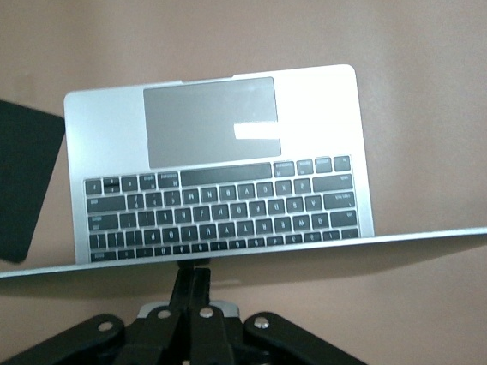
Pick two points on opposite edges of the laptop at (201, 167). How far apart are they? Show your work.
Actual span ~ 30.2 cm
Edges: (70, 181), (363, 152)
Span in the image = sqrt((363 - 70)**2 + (181 - 152)**2) = 294 px
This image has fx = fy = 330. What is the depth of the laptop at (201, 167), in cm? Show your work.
Distance = focal length * actual span / span in the image = 330 * 30.2 / 294 = 33.9 cm
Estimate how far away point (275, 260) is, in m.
0.336
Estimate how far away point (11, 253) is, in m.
0.346
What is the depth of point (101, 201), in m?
0.340
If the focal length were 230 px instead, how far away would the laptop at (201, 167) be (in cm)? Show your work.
Distance = focal length * actual span / span in the image = 230 * 30.2 / 294 = 23.6 cm
